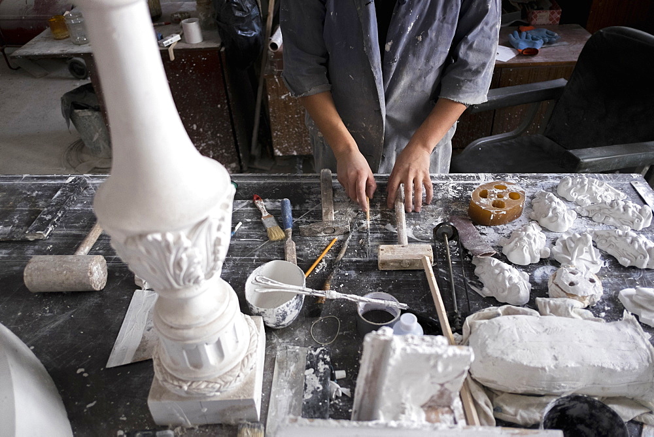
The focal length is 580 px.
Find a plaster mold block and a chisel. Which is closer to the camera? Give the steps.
Plaster mold block: pixel (408, 376), depth: about 91.9 cm
Chisel: pixel (288, 231), depth: about 147.1 cm
Compare the depths: 91.9 < 147.1
Closer to the camera: plaster mold block
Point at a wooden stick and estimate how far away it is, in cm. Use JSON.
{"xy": [450, 337], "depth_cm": 117.1}
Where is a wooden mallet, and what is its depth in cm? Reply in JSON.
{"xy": [403, 246], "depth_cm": 138.4}
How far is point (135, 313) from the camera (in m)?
1.30
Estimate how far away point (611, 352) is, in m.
1.11
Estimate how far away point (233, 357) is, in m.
1.12
